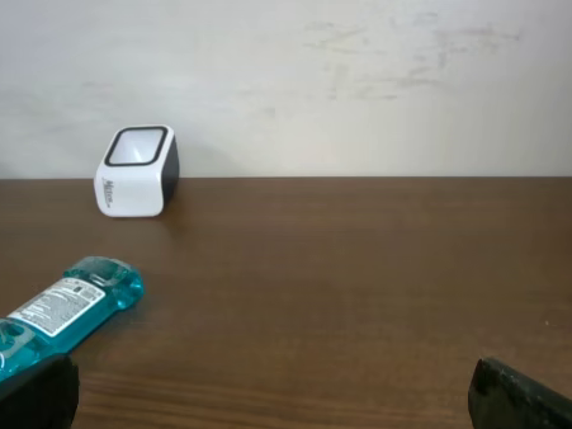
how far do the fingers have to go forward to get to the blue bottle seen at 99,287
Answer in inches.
9.0 inches
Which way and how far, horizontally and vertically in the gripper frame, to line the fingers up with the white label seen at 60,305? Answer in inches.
6.9 inches left; 5.0 inches down
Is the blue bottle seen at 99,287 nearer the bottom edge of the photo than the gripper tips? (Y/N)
N
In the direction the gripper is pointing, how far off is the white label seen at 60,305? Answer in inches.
8.1 inches
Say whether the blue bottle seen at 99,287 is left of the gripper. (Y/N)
Y
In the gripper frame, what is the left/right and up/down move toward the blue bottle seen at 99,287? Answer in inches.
5.9 inches left; 4.9 inches down
